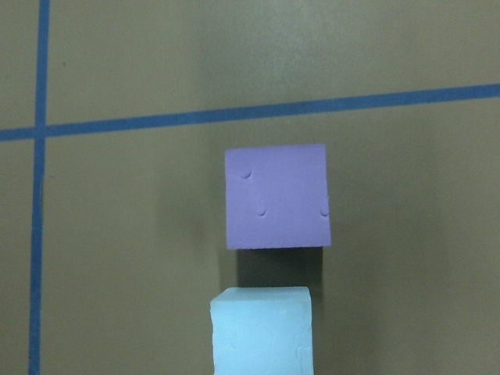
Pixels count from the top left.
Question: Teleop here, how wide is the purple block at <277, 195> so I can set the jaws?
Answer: 0.06 meters

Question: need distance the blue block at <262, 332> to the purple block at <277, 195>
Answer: 0.08 meters

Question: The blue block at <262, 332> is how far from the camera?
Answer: 0.20 meters

